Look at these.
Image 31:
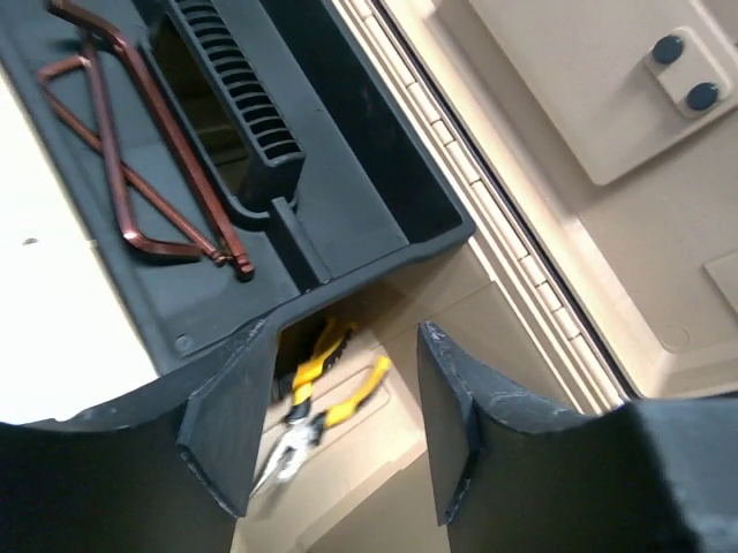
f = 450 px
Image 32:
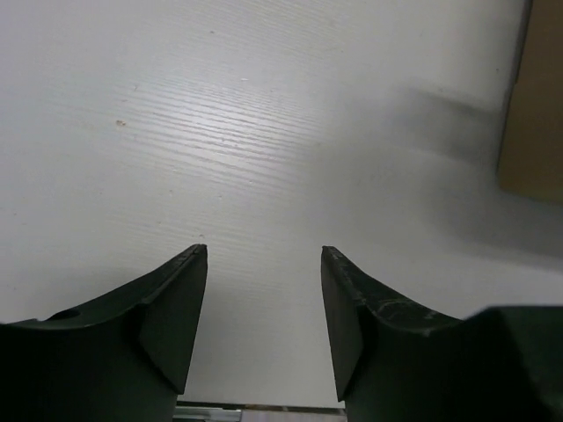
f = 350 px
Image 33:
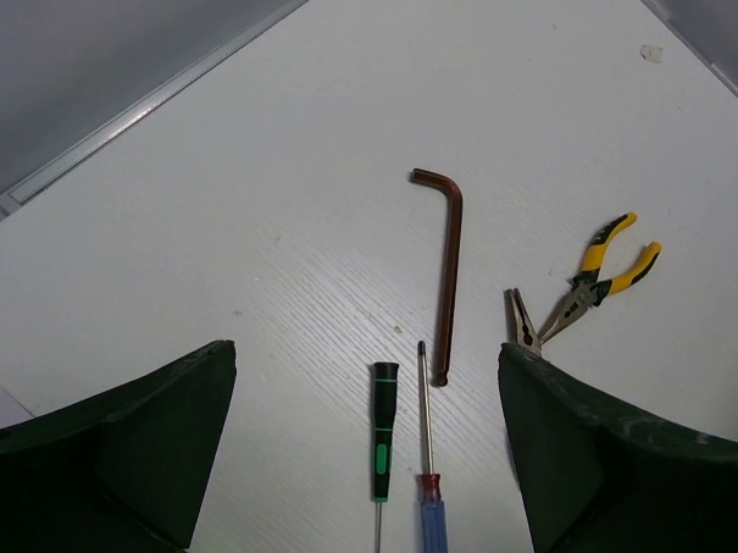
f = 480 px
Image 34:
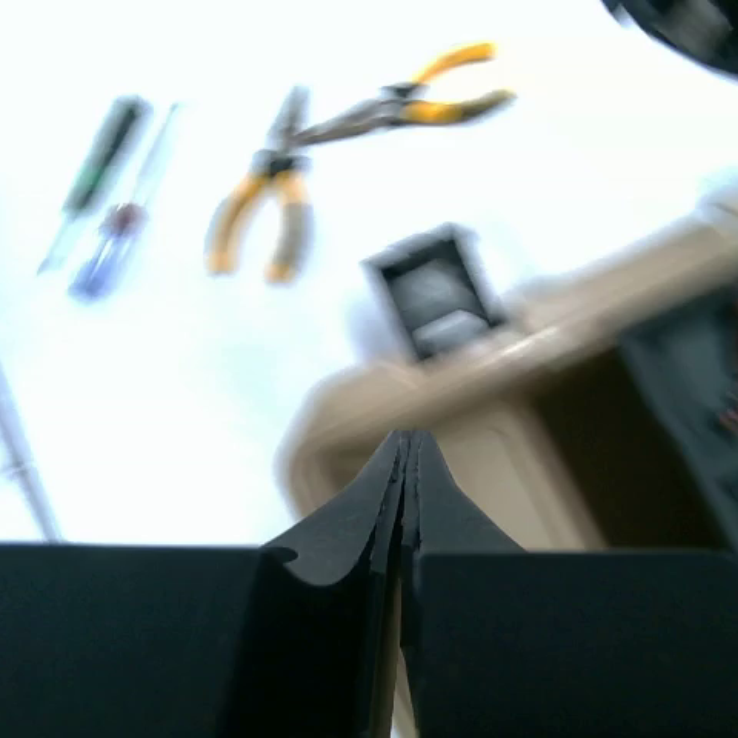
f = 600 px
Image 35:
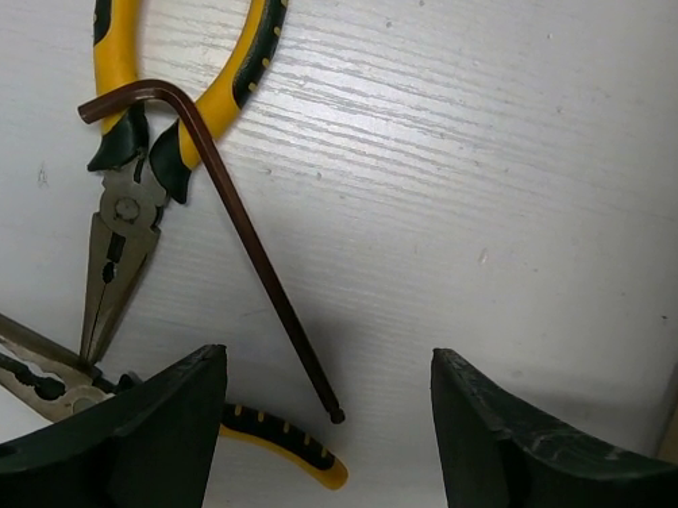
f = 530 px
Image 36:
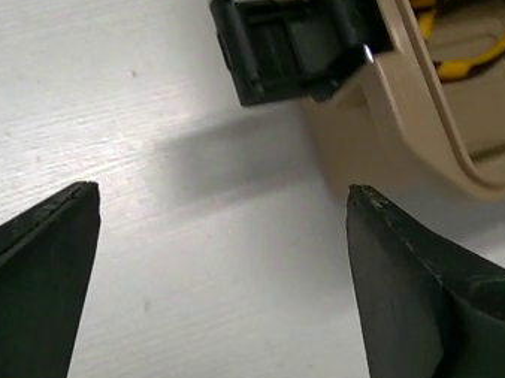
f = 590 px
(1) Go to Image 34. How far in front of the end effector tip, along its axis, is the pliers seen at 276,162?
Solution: Approximately 330 mm
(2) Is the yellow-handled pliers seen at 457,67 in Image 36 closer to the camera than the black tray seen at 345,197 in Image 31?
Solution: No
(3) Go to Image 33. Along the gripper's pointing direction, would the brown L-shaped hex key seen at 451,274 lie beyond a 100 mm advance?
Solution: Yes
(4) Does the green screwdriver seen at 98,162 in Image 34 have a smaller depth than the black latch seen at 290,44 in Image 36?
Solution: No
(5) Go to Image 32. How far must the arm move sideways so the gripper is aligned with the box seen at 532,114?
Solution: 231 mm right
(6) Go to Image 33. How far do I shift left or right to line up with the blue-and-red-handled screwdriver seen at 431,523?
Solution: 41 mm right
